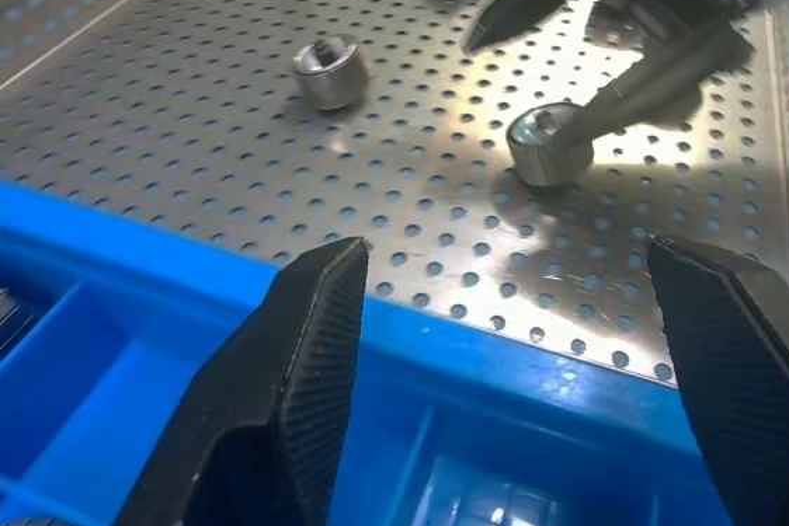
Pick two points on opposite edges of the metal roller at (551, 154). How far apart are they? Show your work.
True span ≈ 3.6 cm
Endpoints: (538, 107), (561, 185)
Apparent span = √((561 - 538)² + (185 - 107)²) = 81 px
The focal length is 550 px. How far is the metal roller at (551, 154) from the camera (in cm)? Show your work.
Depth = focal length × true span / apparent span = 550 × 3.6 / 81 = 24.4 cm
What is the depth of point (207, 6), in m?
0.357
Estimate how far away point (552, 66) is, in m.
0.303
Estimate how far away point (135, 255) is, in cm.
14.8
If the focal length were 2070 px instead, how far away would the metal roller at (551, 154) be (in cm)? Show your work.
Depth = focal length × true span / apparent span = 2070 × 3.6 / 81 = 92.0 cm
